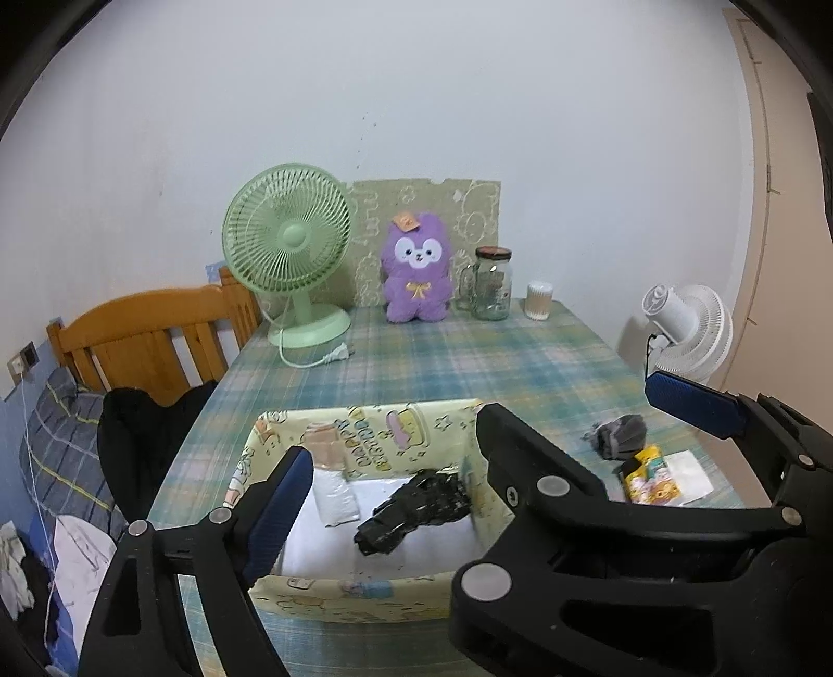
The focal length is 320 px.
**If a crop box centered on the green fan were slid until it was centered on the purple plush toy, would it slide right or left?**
right

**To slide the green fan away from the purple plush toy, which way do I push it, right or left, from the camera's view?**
left

